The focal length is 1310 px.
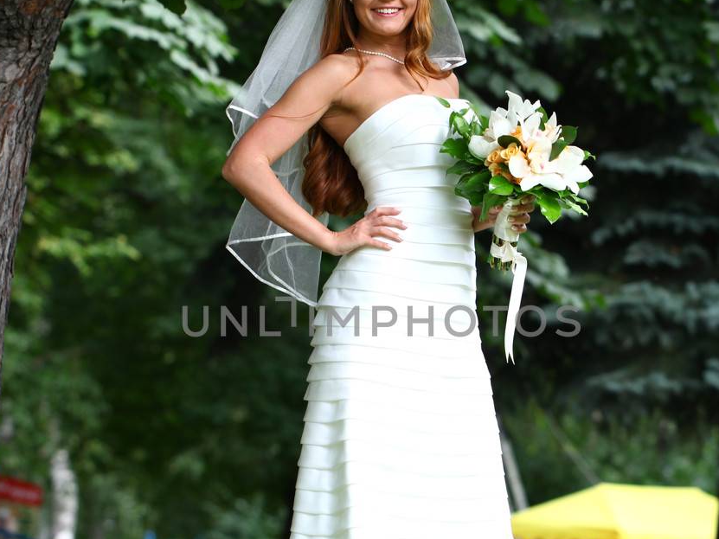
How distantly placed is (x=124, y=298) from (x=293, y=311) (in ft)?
40.7

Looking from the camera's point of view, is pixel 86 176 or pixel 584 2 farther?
pixel 86 176

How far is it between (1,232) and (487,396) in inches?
68.4

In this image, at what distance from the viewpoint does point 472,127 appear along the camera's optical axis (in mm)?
4022

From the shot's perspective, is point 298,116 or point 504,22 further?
point 504,22

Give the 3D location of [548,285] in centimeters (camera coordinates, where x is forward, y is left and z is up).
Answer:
(1041, -151, -12)

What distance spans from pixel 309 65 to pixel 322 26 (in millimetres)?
136

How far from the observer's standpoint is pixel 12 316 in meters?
19.4

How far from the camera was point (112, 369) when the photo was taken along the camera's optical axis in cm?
2139

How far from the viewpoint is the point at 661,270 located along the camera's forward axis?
1204cm

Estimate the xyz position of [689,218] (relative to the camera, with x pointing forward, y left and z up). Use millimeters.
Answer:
(11913, -2999, 464)

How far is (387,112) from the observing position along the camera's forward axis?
417cm

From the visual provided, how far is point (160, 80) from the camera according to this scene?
965cm

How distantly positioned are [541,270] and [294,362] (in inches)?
312

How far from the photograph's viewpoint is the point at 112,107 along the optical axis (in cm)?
1508

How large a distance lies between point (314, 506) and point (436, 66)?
1.52 m

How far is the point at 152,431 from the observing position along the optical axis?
21.1 metres

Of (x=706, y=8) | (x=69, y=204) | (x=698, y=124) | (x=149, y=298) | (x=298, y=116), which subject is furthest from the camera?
(x=149, y=298)

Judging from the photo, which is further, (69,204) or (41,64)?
(69,204)

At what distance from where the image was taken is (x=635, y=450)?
80.8 ft

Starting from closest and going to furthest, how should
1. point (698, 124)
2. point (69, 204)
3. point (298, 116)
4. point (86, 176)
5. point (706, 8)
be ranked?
point (298, 116)
point (706, 8)
point (698, 124)
point (86, 176)
point (69, 204)

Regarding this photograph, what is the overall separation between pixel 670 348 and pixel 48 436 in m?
12.6

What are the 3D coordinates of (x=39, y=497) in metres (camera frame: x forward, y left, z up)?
(16.09, 3.94, -2.80)
